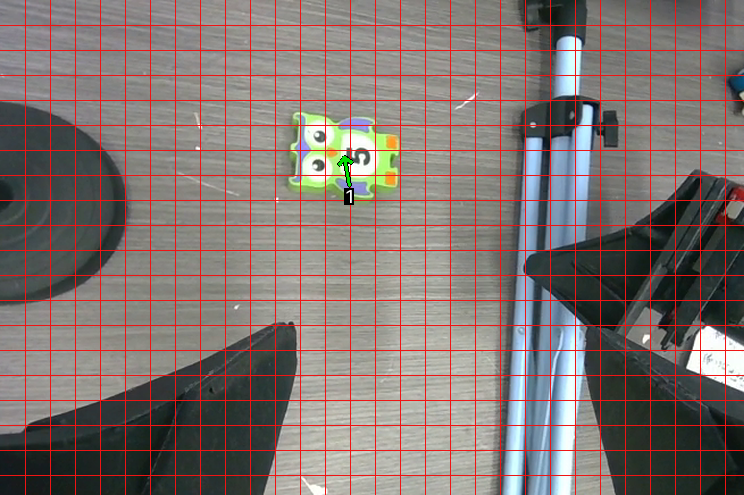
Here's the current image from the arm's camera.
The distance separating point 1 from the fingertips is 7.9 inches.
